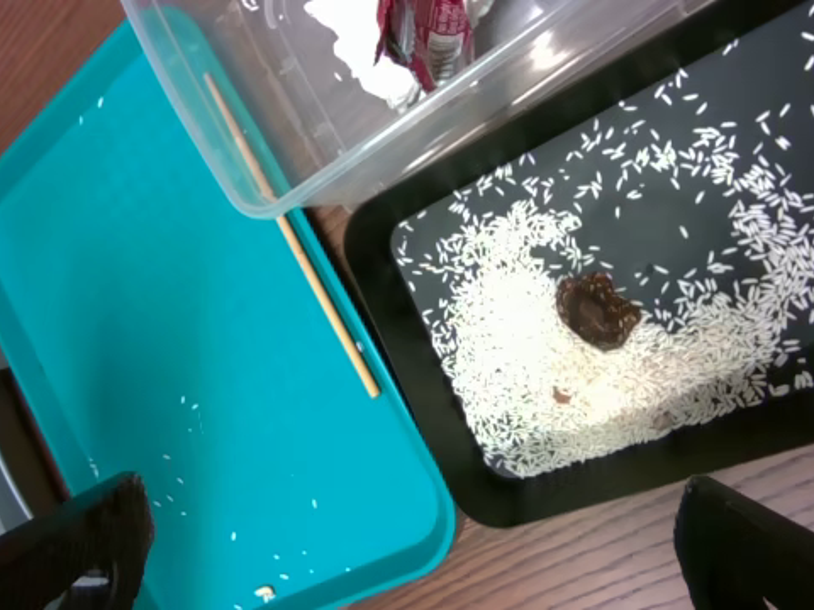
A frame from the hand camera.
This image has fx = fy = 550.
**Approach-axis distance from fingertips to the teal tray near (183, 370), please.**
approximately 27.0 cm

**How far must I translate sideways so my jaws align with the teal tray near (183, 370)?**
left by 16.7 cm

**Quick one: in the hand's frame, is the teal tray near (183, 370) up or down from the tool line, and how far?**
down by 13.9 cm

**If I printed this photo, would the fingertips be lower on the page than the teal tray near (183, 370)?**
yes

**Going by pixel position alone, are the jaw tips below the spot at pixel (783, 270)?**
yes

